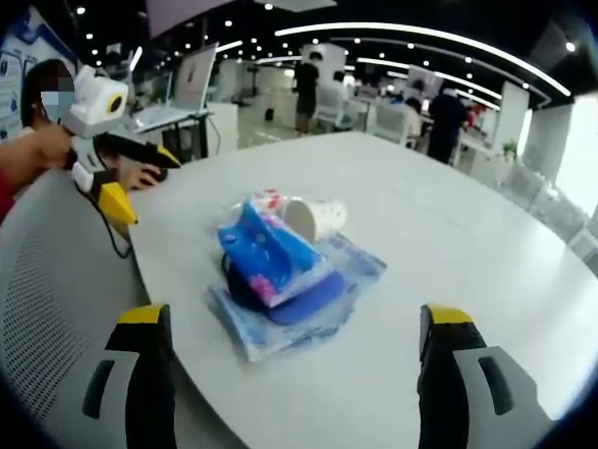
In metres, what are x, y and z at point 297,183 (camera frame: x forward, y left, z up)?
(0.514, 0.002, 0.098)

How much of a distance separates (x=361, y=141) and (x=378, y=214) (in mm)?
676

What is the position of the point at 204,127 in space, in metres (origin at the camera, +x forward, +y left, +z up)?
(0.801, 0.408, 0.414)

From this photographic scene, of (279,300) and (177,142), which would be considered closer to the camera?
(279,300)

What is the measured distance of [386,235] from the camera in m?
0.380

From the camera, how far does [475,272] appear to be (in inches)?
11.98

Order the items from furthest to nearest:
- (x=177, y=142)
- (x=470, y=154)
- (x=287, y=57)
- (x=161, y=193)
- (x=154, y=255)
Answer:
(x=287, y=57) > (x=470, y=154) > (x=177, y=142) > (x=161, y=193) > (x=154, y=255)

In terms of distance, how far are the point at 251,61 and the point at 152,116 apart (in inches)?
202.92

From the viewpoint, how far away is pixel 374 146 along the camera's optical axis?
91.5 centimetres

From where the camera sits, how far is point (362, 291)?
0.866ft

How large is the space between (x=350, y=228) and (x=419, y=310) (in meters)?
0.192

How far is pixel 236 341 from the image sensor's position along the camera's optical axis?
0.204 m

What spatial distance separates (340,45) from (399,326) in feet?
19.484

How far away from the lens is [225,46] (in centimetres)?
381.1

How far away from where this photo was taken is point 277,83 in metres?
4.427

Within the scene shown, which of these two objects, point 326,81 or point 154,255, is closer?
point 154,255

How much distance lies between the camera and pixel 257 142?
3.291 metres
